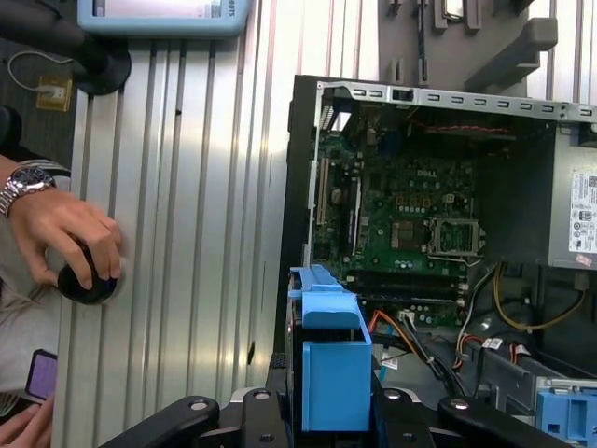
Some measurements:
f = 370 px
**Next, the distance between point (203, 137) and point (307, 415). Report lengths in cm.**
About 45.6cm apart.

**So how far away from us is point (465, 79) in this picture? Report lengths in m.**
0.510m, roughly.

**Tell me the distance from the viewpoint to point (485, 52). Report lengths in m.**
Around 0.512m.

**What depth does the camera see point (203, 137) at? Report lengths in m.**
The depth is 0.506m.

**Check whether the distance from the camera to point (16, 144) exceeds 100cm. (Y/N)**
N.

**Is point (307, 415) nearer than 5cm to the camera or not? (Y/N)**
N.

